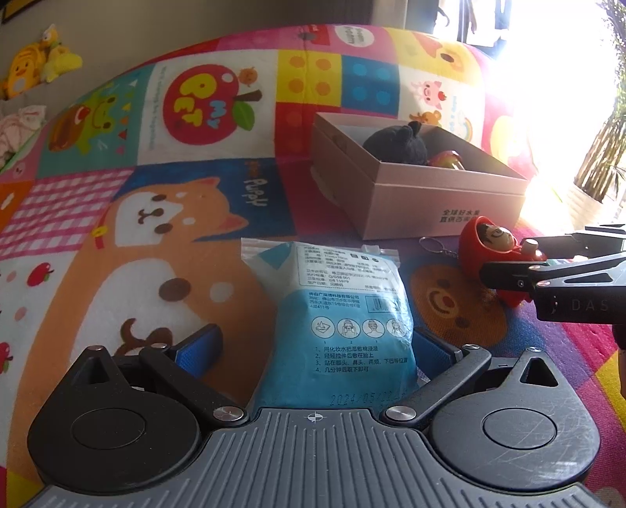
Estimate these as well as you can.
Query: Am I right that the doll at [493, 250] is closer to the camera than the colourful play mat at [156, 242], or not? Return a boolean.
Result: true
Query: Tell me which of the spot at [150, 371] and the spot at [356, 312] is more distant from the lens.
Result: the spot at [356, 312]
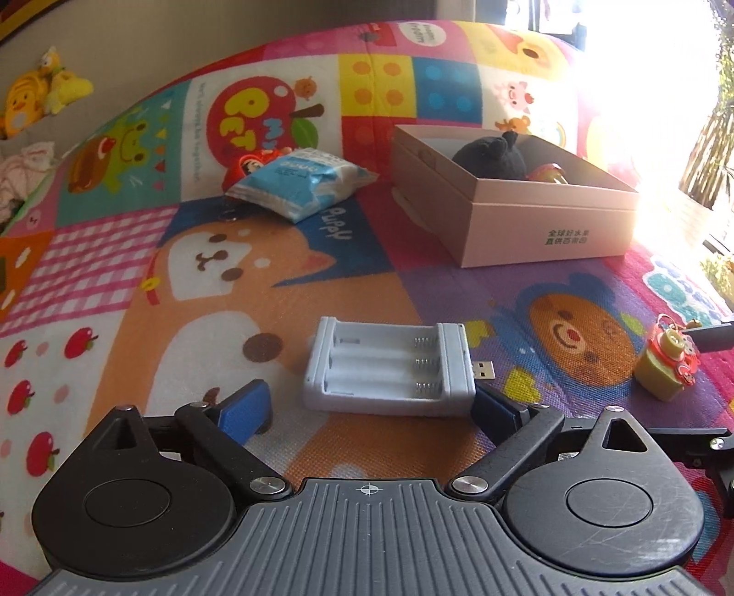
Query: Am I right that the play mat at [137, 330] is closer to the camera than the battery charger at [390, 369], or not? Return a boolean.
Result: false
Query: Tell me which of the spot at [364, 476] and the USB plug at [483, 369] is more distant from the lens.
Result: the USB plug at [483, 369]
